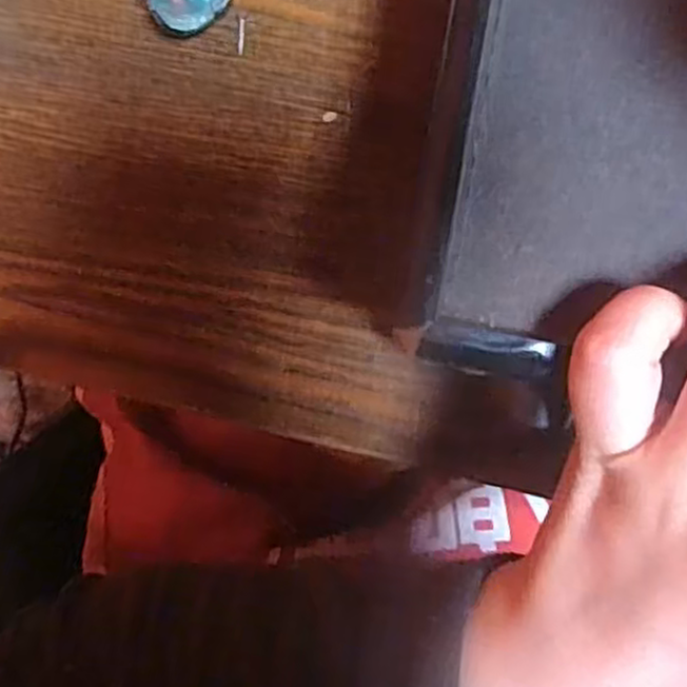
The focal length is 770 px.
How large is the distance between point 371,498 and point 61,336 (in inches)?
7.32

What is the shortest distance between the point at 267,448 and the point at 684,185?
0.923 feet

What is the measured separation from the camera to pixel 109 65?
10.79 inches

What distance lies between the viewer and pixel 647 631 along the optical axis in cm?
15.9

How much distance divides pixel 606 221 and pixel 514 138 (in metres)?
0.028

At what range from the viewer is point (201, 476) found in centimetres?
41.9

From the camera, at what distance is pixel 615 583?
16.4 cm

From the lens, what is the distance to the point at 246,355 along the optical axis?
0.273 meters

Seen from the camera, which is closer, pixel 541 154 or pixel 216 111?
pixel 541 154

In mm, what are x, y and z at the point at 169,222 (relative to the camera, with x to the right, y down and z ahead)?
(-63, -45, 276)

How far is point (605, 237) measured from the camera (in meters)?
0.173

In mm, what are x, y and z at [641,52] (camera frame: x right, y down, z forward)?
(69, -67, 170)

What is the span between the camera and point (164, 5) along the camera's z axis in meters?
0.260

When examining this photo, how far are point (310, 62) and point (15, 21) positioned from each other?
11.5 cm

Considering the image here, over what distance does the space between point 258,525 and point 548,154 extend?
289mm

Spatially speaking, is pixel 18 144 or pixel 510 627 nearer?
pixel 510 627

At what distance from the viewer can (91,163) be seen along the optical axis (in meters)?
0.276

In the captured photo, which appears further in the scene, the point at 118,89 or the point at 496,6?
the point at 118,89

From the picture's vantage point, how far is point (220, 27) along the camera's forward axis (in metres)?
0.271

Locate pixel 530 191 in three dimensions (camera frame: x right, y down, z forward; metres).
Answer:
(0.043, -0.036, 0.174)

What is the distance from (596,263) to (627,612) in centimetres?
7.0
